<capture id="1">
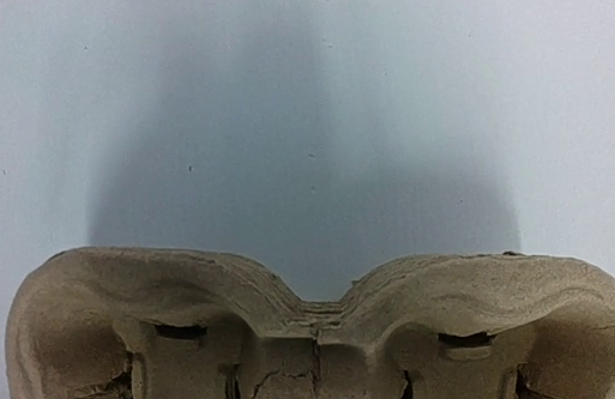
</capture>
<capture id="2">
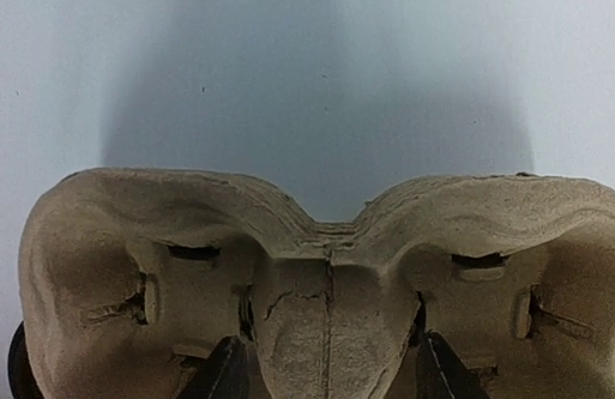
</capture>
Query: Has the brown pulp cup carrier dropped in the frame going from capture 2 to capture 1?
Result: Yes
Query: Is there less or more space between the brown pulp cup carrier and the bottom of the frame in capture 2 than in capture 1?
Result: More
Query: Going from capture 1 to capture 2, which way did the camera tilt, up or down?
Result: Down
